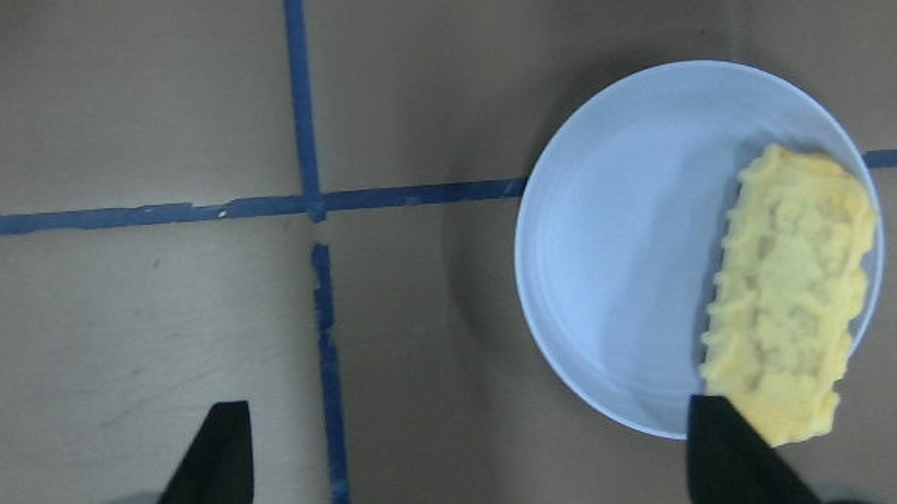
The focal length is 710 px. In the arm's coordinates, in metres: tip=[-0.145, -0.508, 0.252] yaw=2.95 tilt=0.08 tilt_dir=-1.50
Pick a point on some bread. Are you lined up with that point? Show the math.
Bread: pixel (788, 288)
Where the gripper would land: (439, 246)
Gap right in the picture ≈ 0.184 m
Gap up in the picture ≈ -0.018 m
Picture right, in the arm's axes = (cos(yaw), sin(yaw)) = (cos(2.95), sin(2.95)) = (-0.982, 0.190)
Picture up, in the arm's axes = (-sin(yaw), cos(yaw)) = (-0.190, -0.982)
Move = gap right × picture right + gap up × picture up = 0.184 × (-0.982, 0.190) + (-0.018) × (-0.190, -0.982) = (-0.177, 0.053) m
New position = tip + move = (-0.145, -0.508) + (-0.177, 0.053) = (-0.322, -0.455) m
Distance to move = √((-0.177)² + 0.053²) = 0.185 m
Lined up (within 0.02 m)? 0.185 ≥ 0.02, so no
